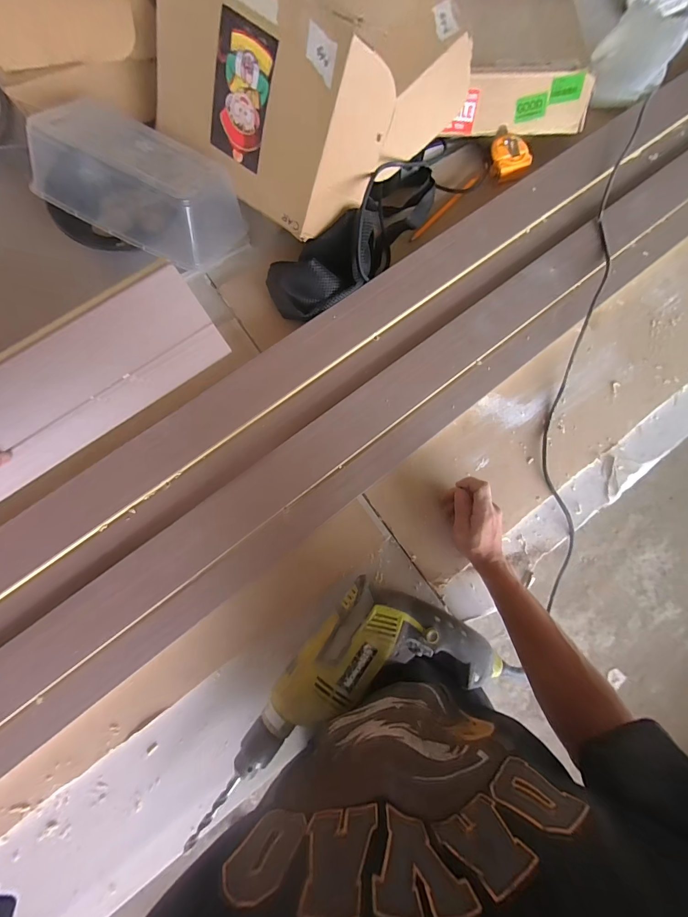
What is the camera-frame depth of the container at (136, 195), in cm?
47.9
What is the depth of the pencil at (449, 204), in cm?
58.0
